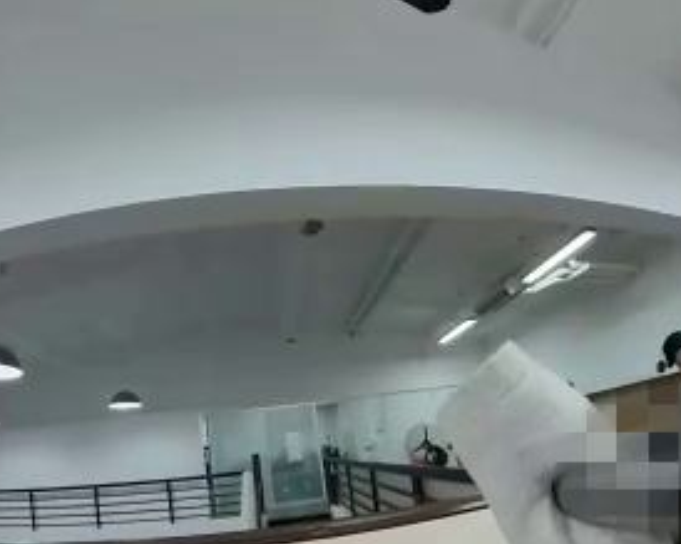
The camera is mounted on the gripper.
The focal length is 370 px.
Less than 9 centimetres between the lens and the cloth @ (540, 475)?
No.
